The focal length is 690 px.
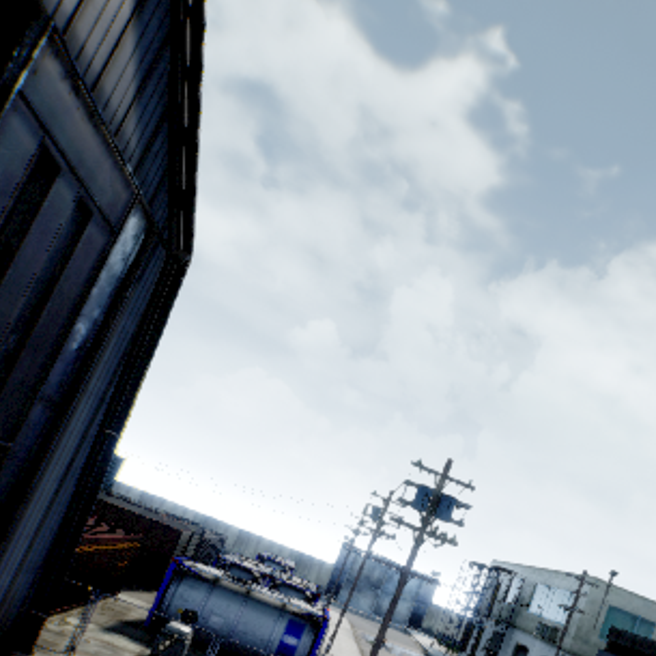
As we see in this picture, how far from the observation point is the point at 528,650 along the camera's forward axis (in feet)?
153

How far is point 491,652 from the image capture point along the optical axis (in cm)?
5395

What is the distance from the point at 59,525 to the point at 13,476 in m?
3.91

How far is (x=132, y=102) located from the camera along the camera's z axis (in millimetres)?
13905

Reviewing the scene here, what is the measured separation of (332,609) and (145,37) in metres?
58.8

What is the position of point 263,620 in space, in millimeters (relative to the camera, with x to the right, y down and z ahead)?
(-2649, 12225, 27575)

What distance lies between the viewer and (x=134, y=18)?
1300 centimetres

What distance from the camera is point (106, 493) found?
131ft

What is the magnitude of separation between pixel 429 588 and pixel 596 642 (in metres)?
35.3

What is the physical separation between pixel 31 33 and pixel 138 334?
8620mm

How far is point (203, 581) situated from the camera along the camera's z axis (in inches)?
1112

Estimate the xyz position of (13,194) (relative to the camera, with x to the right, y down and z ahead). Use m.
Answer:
(-4.28, -1.69, 11.07)

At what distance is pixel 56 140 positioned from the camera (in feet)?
37.9

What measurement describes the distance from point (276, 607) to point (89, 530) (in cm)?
808

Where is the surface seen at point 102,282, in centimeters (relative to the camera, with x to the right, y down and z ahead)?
(-440, -71, 1523)

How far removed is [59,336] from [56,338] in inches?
2.7

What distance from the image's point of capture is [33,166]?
37.1 ft

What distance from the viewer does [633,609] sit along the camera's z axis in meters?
39.8

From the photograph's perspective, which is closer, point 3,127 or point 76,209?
point 3,127

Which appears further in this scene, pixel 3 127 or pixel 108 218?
pixel 108 218
